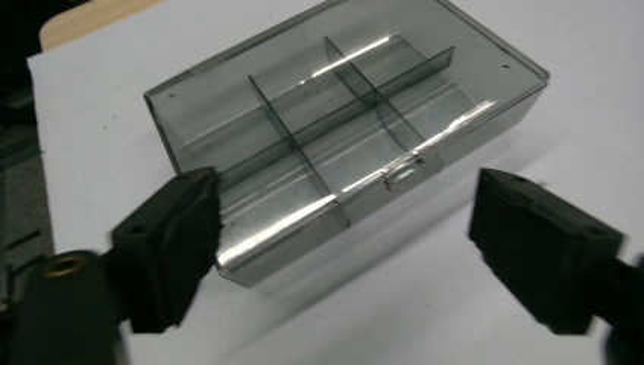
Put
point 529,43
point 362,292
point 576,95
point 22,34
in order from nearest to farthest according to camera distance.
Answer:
point 362,292 → point 576,95 → point 529,43 → point 22,34

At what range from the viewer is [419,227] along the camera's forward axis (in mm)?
186

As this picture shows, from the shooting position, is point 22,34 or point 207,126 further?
point 22,34

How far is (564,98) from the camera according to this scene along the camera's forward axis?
0.691 ft

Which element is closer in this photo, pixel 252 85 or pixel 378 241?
pixel 378 241

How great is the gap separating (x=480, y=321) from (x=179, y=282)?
14.7cm

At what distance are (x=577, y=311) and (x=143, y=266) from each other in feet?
0.296

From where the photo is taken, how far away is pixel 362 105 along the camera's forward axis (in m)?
0.216

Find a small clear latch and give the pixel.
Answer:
(403, 174)

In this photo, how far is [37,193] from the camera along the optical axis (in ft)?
3.598

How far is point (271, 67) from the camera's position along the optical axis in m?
0.220

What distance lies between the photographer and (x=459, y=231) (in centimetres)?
18.2

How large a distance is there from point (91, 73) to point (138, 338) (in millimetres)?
227

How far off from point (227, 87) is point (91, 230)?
12.6 cm

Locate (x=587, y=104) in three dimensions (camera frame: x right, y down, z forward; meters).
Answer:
(0.168, -0.050, 0.207)

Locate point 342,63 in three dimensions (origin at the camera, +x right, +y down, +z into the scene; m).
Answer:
(0.015, -0.087, 0.240)

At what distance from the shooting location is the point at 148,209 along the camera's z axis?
0.075m

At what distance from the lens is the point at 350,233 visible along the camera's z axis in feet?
0.621
